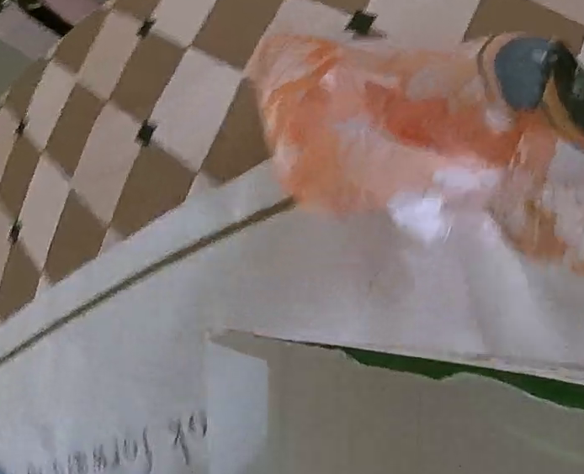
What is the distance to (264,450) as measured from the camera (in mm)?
85

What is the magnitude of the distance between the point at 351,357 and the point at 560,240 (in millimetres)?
116

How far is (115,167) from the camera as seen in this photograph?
27.3 centimetres

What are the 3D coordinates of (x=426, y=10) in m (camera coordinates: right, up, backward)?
(0.052, 0.104, -0.213)

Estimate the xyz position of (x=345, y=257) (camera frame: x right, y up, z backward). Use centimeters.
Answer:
(2.0, -0.8, -19.7)

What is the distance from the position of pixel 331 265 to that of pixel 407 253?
3.0 centimetres

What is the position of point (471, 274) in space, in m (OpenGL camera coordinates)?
(0.062, -0.012, -0.173)

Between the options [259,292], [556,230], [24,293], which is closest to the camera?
[556,230]

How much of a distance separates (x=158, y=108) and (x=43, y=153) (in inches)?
4.15

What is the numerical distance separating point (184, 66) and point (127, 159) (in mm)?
56

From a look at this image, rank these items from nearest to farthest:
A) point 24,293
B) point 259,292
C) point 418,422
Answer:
1. point 418,422
2. point 259,292
3. point 24,293

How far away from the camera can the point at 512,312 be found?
0.535 feet

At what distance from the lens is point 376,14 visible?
0.731 ft

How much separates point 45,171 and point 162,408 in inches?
7.16

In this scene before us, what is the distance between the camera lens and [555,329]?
0.508 feet

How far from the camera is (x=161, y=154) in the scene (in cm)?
25.8

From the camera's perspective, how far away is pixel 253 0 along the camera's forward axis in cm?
26.2

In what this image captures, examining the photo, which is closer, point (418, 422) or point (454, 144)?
point (418, 422)

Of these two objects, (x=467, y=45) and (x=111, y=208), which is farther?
(x=111, y=208)

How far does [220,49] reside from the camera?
26.1cm

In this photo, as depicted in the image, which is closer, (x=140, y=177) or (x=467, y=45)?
(x=467, y=45)

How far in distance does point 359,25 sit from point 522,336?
15.5 cm

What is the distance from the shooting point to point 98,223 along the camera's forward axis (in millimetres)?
268
